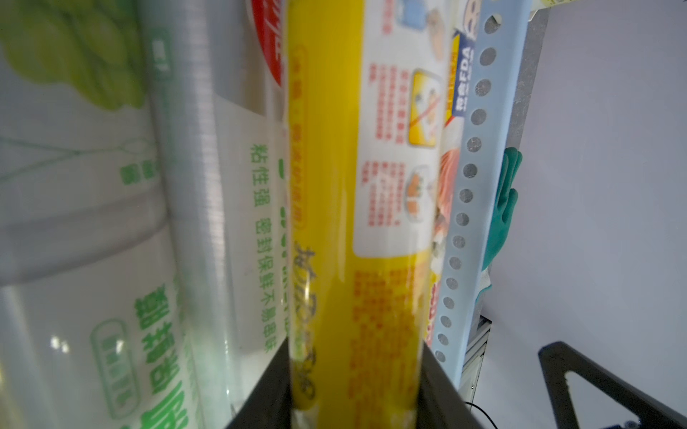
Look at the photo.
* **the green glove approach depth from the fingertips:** 25.4 cm
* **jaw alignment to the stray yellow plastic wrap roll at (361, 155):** 0.3 cm to the right, 7.5 cm up
